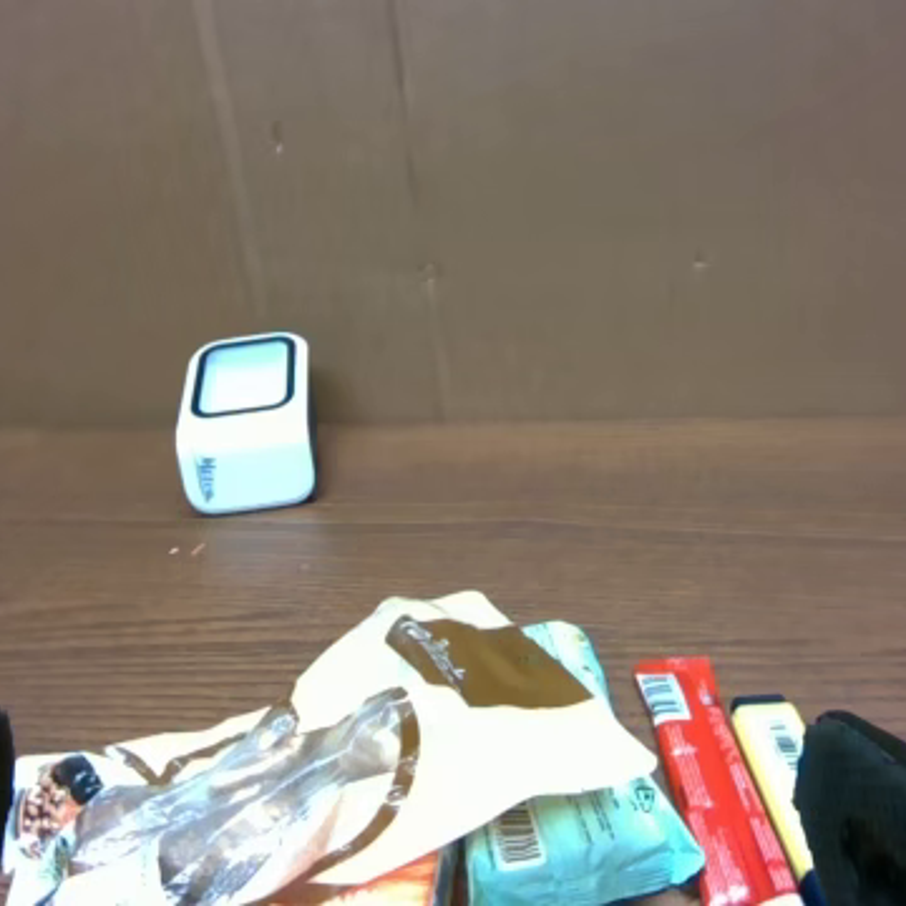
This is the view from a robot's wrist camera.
Query: From the camera's view, to catch the scanner at (245, 424) before it topples sideways into the teal packet at (575, 839), put the support on its right or left side? Format: JSON
Result: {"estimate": "right"}
Query: If this photo were printed on thin paper, held up to a light and viewed from the back, on which side would the scanner at (245, 424) be: right or left? Format: JSON
Result: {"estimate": "right"}
